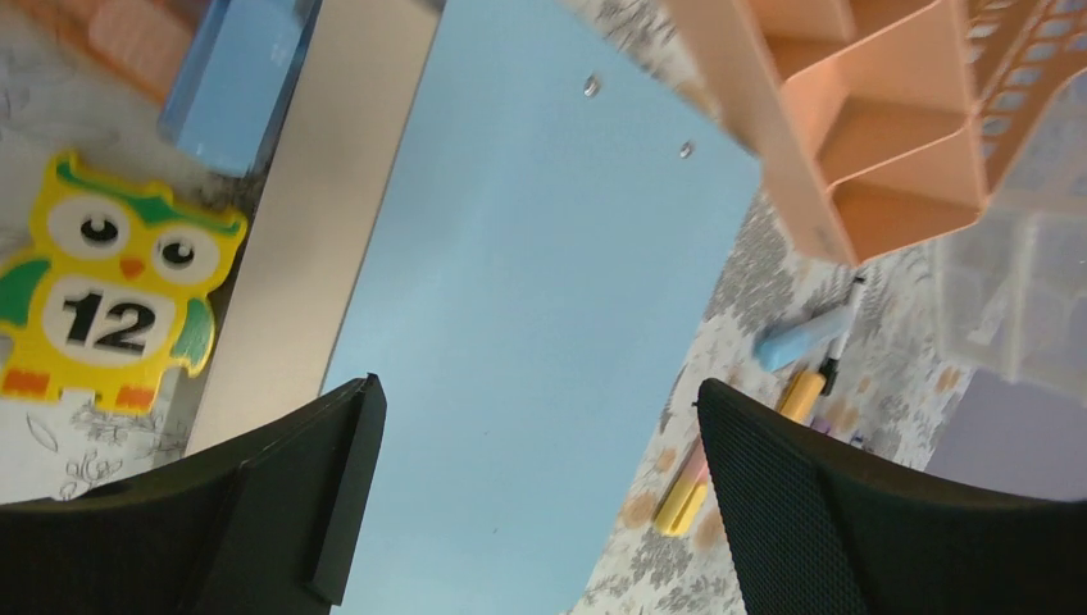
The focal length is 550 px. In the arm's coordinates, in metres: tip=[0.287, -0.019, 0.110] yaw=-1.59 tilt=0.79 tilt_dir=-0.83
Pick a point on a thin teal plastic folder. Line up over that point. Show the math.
Thin teal plastic folder: at (556, 229)
Where the gripper would land: (410, 297)
Offset right in the picture ≈ 0.073 m
Offset up in the picture ≈ 0.017 m
Picture right, in the arm's axes = (cos(yaw), sin(yaw)) = (cos(-1.59), sin(-1.59)) = (-0.019, -1.000)
Picture up, in the arm's axes = (-sin(yaw), cos(yaw)) = (1.000, -0.019)
Move = offset right * picture right + offset up * picture up = 0.073 * (-0.019, -1.000) + 0.017 * (1.000, -0.019) = (0.016, -0.073) m
Goal = tip + move = (0.287, -0.019) + (0.016, -0.073) = (0.303, -0.092) m
Distance to move = sqrt(0.016^2 + (-0.073)^2) = 0.075 m
Already lined up (within 0.02 m)? 0.075 >= 0.02, so no
